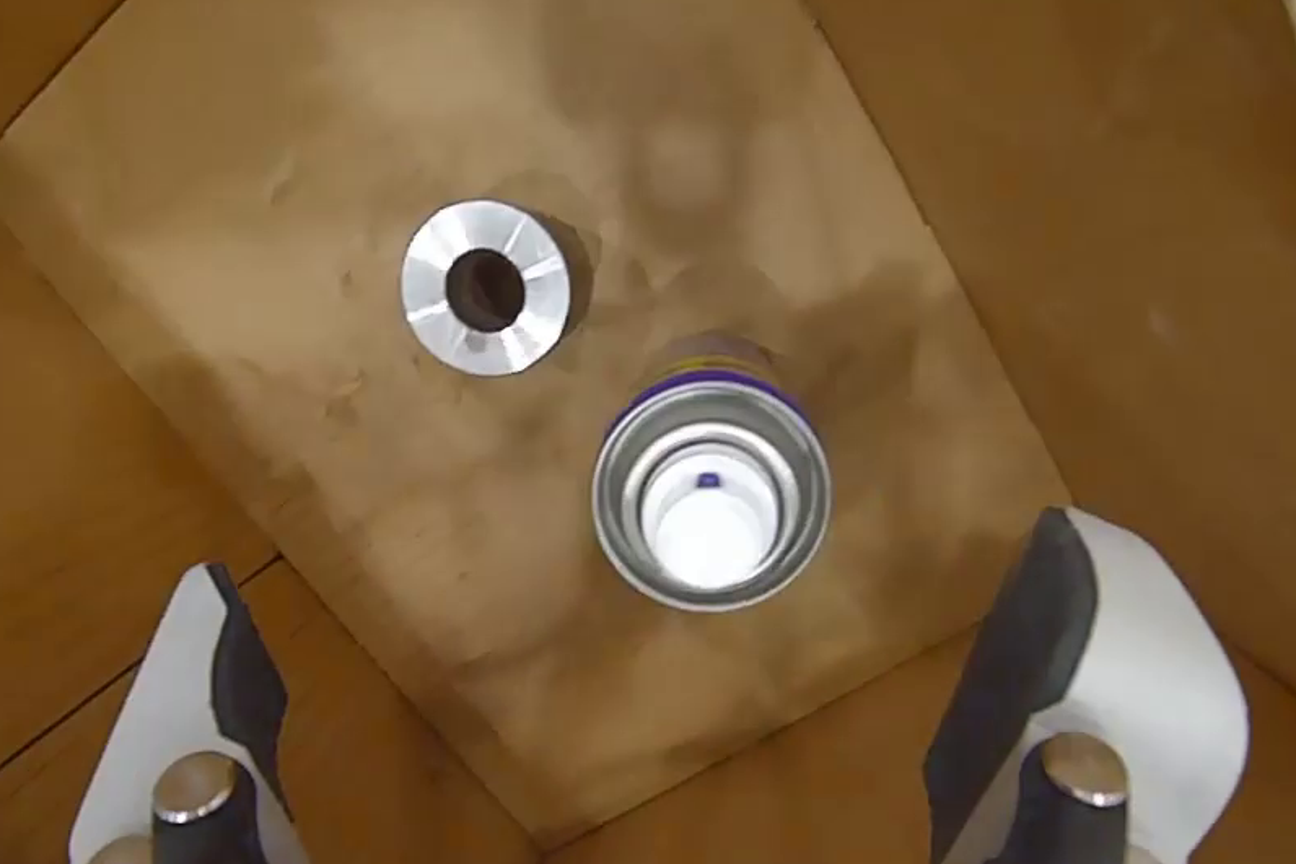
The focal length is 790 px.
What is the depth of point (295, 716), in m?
0.226
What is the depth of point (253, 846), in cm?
7.7
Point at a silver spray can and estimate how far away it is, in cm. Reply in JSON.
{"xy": [713, 482], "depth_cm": 13.5}
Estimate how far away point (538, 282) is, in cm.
17.7
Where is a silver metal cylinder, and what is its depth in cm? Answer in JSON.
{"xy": [481, 279], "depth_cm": 18.5}
